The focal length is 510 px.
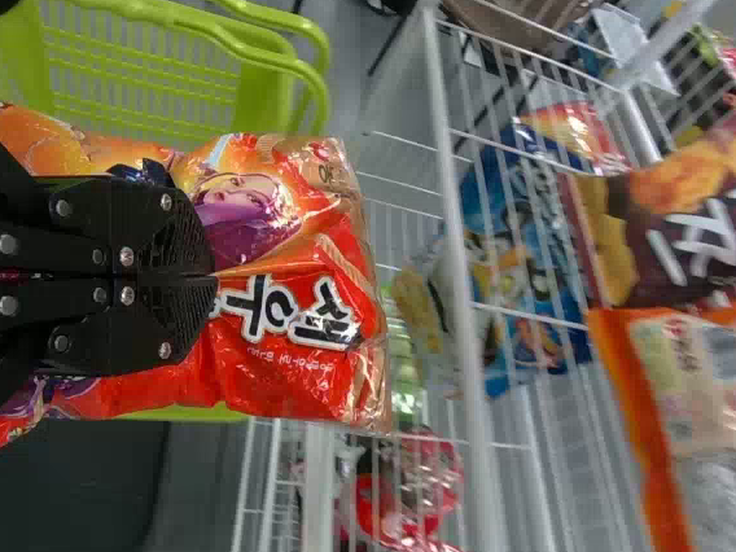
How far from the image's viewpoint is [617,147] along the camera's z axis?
516 millimetres

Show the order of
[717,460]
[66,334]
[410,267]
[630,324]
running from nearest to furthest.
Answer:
[66,334] → [717,460] → [630,324] → [410,267]

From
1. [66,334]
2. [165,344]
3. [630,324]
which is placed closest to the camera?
[66,334]

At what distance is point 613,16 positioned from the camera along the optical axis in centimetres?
206.8

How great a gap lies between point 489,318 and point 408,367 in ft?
1.173

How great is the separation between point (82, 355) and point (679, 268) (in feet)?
1.158

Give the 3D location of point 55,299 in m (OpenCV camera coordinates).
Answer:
(-0.064, 0.005, 0.107)

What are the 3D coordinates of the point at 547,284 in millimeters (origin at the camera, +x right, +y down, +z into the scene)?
(169, 8, 476)

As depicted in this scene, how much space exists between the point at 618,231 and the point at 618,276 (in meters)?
0.034

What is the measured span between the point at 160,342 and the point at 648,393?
0.882 feet

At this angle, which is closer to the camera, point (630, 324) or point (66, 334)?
point (66, 334)

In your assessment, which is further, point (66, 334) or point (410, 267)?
point (410, 267)

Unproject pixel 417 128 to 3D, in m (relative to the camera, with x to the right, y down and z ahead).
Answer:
(0.196, -0.578, 1.993)

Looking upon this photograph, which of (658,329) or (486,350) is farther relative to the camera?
(486,350)

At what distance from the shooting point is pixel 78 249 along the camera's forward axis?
0.113m

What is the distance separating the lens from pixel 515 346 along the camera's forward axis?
1.589 ft

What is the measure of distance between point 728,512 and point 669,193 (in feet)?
0.680

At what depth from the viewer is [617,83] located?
0.566m

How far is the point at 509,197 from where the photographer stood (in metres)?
0.522

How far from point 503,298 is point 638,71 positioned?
0.301 meters

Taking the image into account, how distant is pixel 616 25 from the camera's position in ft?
6.655

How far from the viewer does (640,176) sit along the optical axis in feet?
1.199

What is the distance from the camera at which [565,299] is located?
46.1 cm
